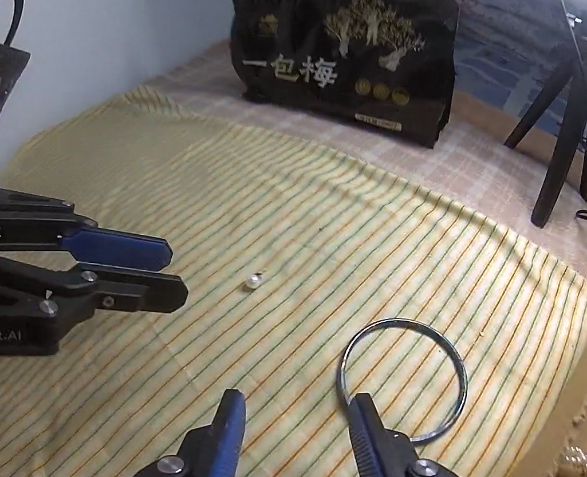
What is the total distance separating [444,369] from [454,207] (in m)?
0.13

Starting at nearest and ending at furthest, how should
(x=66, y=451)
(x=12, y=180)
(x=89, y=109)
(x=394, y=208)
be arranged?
(x=66, y=451) → (x=394, y=208) → (x=12, y=180) → (x=89, y=109)

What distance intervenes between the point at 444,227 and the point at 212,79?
1.273 feet

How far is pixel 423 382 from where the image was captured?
163 mm

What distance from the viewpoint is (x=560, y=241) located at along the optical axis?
0.24 meters

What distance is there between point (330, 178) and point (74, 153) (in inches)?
11.64

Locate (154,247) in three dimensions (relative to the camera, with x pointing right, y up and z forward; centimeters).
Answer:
(-7.2, -0.3, 17.5)

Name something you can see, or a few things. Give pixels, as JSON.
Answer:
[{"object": "bangle", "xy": [402, 379]}]

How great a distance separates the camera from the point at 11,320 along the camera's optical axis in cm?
8.1

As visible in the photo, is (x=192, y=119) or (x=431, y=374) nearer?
(x=431, y=374)

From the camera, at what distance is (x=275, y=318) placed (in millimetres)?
194

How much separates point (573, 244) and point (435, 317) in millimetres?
172

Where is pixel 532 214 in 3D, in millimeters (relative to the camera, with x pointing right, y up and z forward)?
(210, 31, 261)

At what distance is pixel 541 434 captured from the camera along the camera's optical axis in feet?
0.41

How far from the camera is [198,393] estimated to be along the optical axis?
0.538ft

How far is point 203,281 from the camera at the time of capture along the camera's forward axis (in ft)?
0.70

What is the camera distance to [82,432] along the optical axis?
0.485 ft

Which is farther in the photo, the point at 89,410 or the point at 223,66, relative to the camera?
the point at 223,66
